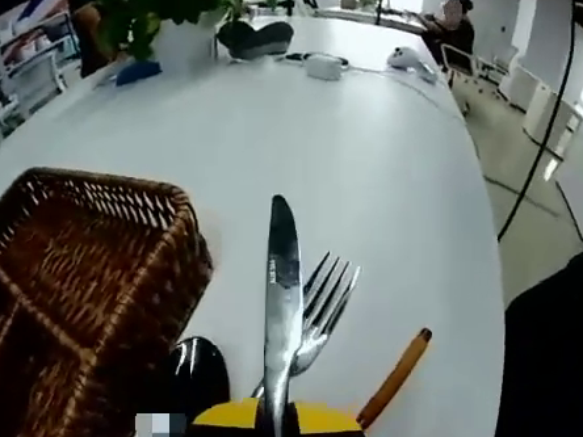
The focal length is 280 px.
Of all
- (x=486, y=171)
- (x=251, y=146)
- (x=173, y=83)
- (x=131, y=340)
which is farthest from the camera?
(x=486, y=171)

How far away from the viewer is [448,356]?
130 millimetres

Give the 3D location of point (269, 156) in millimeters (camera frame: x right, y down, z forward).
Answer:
(-20, -58, 255)

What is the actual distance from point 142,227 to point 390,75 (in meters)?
0.501

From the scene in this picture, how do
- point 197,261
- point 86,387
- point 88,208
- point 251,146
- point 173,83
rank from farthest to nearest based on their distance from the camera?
point 173,83 > point 251,146 > point 88,208 > point 197,261 > point 86,387

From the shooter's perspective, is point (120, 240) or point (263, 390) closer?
point (263, 390)

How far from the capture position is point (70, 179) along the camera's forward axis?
0.176 m

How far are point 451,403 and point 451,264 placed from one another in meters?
0.097

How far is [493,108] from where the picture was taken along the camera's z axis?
249.4cm

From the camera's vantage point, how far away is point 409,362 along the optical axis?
12.4 centimetres

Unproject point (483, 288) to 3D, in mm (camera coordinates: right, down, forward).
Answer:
(140, 43, 161)

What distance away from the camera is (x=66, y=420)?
59 mm

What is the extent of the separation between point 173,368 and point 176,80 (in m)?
0.519

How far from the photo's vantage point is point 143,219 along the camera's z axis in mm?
181

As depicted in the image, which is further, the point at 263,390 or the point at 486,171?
the point at 486,171

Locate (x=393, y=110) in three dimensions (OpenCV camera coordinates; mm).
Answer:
(137, -150, 340)

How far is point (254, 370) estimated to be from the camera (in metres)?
0.128

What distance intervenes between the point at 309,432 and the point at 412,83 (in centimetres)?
54.5

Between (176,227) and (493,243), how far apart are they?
9.20 inches

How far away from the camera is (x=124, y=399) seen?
3.63 inches

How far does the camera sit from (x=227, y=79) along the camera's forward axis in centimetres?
42.7

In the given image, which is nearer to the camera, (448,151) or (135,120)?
(448,151)

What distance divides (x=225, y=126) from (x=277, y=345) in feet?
0.827
